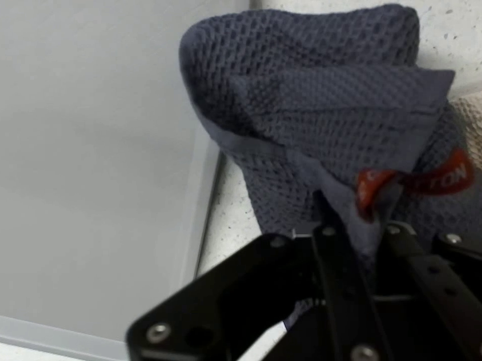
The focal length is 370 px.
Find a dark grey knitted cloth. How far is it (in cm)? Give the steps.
Pixel: (320, 106)
Edge pixels: (242, 170), (446, 94)
Size in the image = √((446 − 242)² + (170 − 94)²) = 218 px
Physical size ≈ 8.8 cm
Depth = focal length × physical size ÷ size in the image = 370 × 8.8 ÷ 218 = 14.9 cm
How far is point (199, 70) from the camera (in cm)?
15.7
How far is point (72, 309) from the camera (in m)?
0.36
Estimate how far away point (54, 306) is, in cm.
35.6
